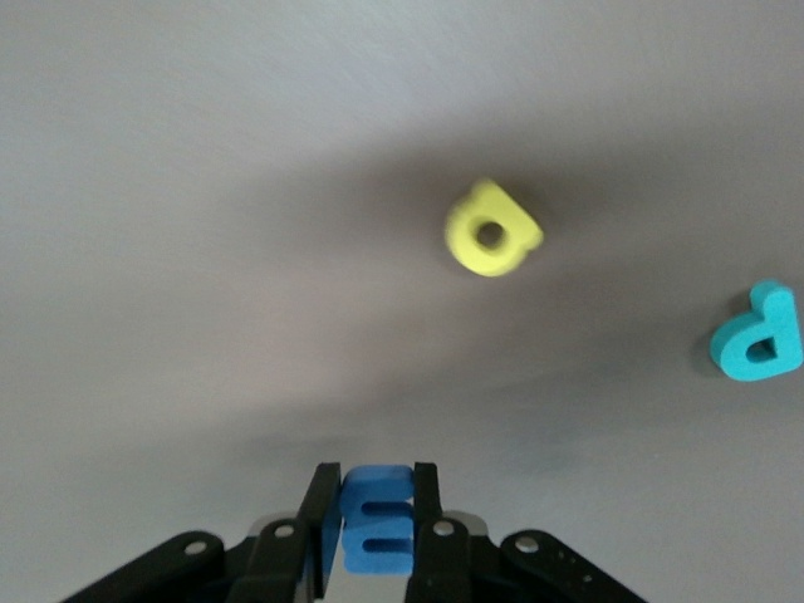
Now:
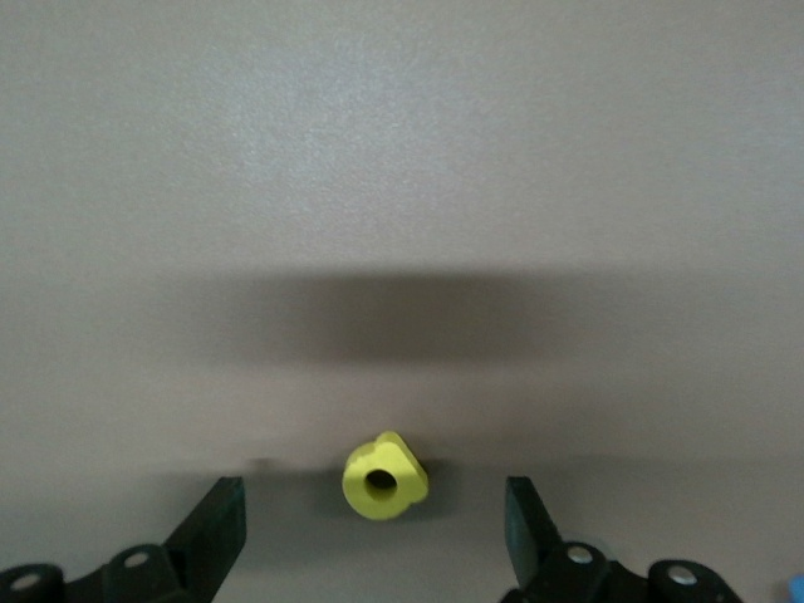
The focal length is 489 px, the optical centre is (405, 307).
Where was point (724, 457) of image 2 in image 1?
out of view
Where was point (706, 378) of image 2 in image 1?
out of view
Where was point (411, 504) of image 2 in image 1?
[529, 252]
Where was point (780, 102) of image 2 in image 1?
out of view
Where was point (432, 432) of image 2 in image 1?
[535, 175]
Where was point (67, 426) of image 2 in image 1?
[192, 258]
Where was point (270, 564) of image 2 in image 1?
[405, 347]
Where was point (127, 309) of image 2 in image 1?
[207, 126]
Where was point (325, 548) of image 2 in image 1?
[453, 320]
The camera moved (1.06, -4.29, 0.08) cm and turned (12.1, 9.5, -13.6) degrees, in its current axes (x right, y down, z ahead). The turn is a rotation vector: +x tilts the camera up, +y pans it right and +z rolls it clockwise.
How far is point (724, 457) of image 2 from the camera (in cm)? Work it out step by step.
Match in image 1: out of view, so can't triangulate
Depth by eye ≈ 16.7 cm
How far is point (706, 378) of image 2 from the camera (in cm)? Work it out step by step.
Match in image 1: out of view, so can't triangulate
Depth by eye ≈ 16.2 cm
